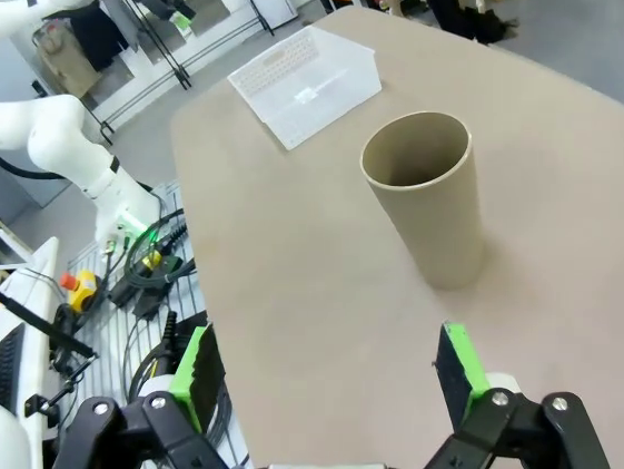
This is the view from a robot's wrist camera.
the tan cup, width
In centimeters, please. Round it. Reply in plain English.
The width across the tan cup works out to 7 centimeters.
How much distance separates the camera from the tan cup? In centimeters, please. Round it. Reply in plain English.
The tan cup appears at a camera distance of 35 centimeters.
